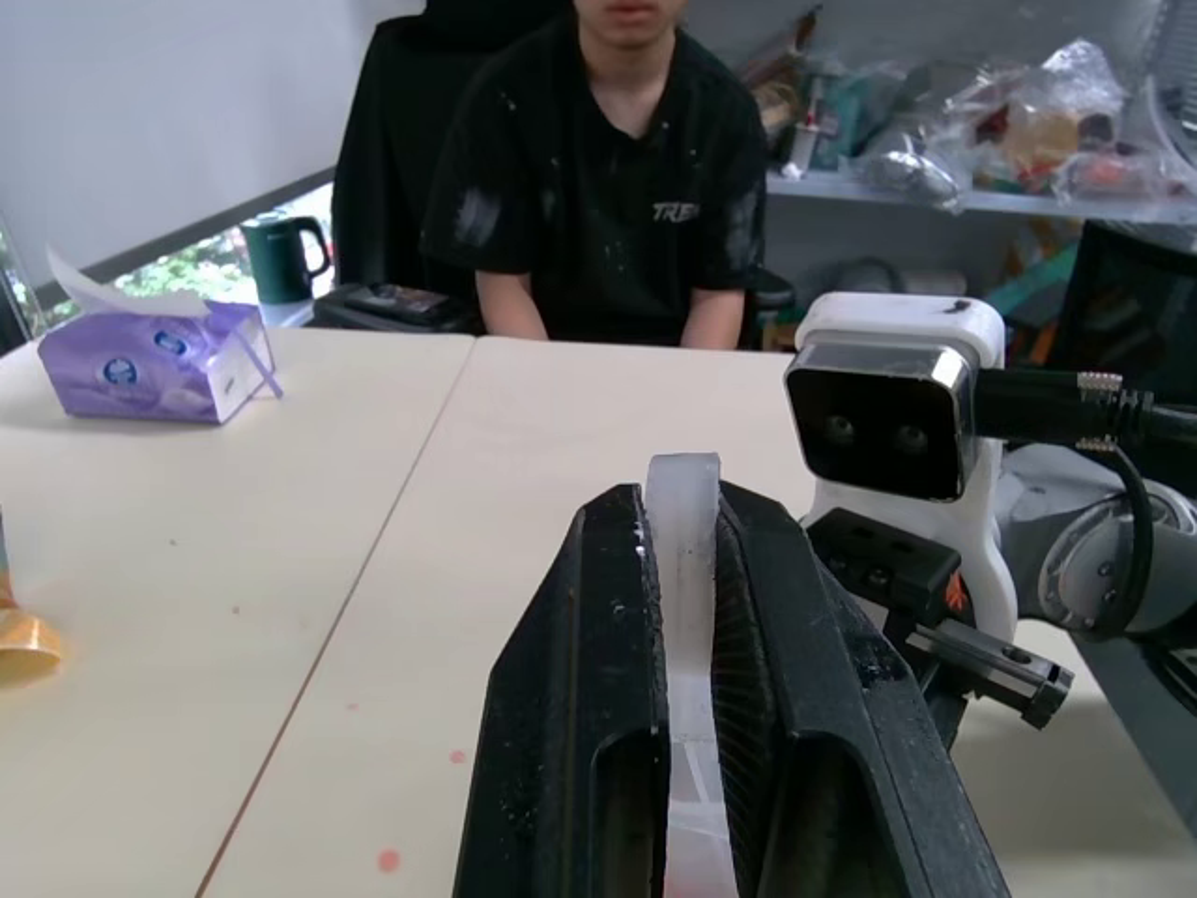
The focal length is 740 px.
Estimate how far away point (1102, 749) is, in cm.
32.3
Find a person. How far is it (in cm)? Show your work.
Position in the image: (608, 169)
Edges: (439, 160), (766, 179)
Span in the image = √((766 - 439)² + (179 - 160)²) = 328 px
True span ≈ 40.3 cm
Depth = focal length · true span / span in the image = 740 · 40.3 / 328 = 90.9 cm
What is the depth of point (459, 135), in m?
0.89
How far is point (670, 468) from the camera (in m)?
0.09
